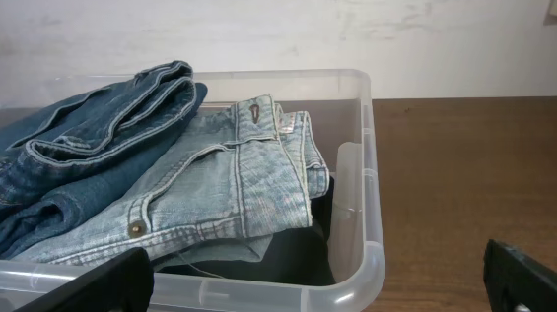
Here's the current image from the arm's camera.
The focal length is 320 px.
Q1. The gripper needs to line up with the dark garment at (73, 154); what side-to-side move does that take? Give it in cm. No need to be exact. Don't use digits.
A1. fourteen centimetres left

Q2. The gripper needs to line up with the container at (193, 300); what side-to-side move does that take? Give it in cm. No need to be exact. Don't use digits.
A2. four centimetres left

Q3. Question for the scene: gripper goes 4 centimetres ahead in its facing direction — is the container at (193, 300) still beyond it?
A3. no

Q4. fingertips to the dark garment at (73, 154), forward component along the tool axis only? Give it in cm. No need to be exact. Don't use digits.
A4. ten centimetres

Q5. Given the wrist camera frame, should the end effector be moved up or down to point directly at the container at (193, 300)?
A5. down

